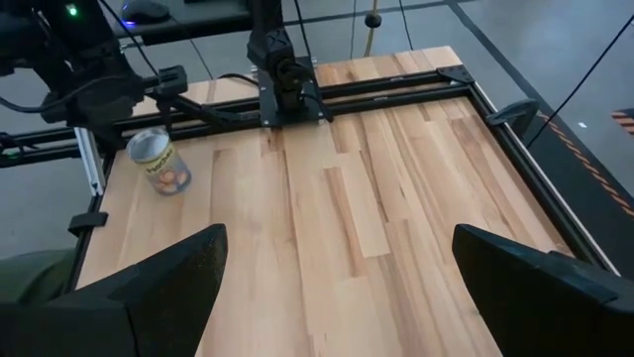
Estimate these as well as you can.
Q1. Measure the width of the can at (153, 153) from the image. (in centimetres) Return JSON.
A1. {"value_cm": 6.2}

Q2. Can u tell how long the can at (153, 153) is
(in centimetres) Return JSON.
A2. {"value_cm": 11.6}

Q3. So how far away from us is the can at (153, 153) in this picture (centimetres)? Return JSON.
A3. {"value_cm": 50.5}

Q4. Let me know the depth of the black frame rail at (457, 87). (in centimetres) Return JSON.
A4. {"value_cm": 66.5}

